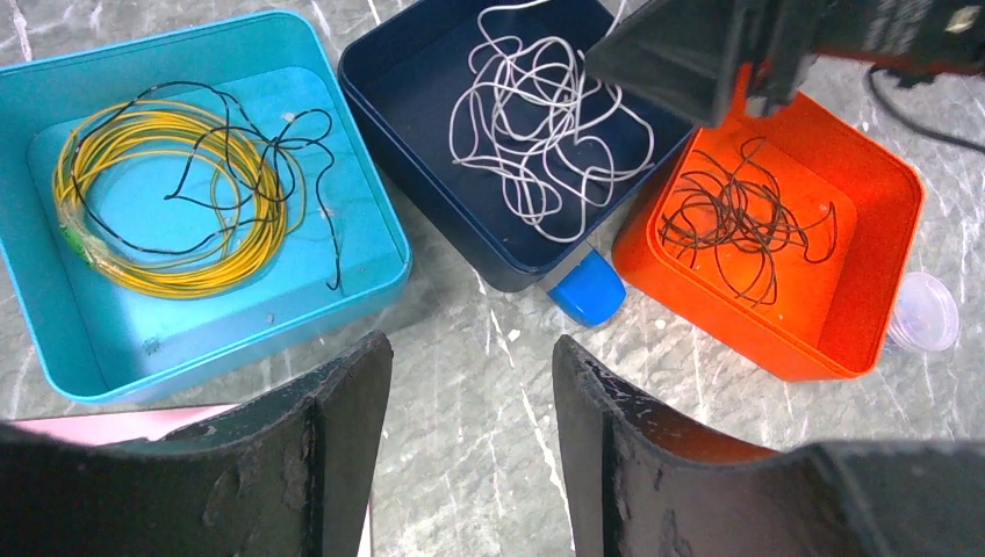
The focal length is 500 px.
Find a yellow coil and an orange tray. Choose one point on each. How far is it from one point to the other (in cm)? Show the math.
Yellow coil: at (158, 121), depth: about 30.9 cm
Orange tray: at (826, 293), depth: about 40.6 cm
Gap across the image: about 49.4 cm
Depth gap = 40.6 - 30.9 = 9.7 cm
Straight-line distance = sqrt(gap across the image^2 + depth gap^2) = sqrt(49.4^2 + 9.7^2) = 50.3 cm
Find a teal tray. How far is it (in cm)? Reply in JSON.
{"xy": [128, 345], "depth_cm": 28.9}
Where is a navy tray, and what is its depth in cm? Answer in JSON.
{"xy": [404, 76], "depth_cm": 36.6}
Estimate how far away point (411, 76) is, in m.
0.37
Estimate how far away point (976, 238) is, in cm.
46.1
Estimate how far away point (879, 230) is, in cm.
40.0
